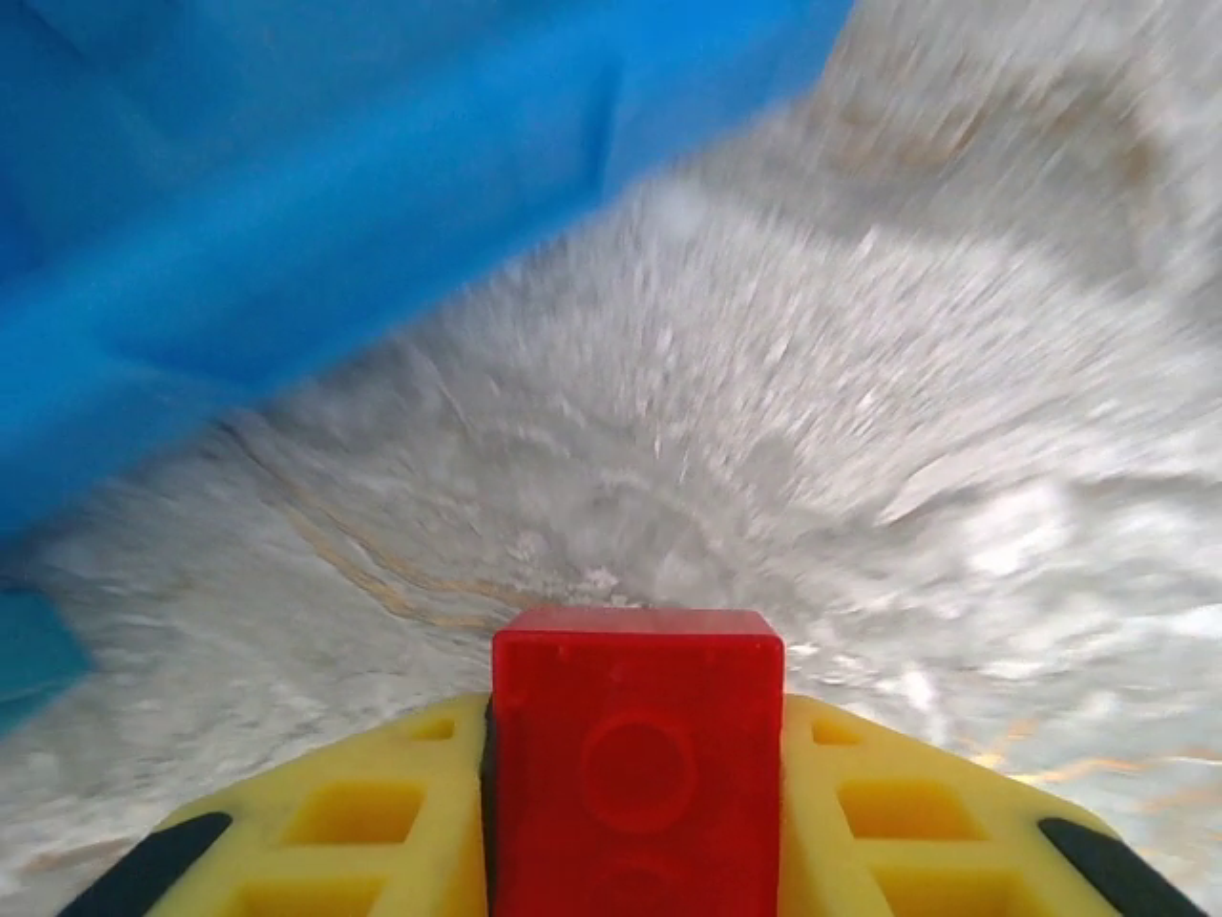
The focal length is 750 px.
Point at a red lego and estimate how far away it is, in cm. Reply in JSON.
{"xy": [638, 715], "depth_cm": 7.8}
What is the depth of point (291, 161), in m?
0.093
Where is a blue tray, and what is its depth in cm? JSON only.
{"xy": [249, 182], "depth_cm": 9.3}
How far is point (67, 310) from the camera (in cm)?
9.1
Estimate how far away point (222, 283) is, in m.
0.095
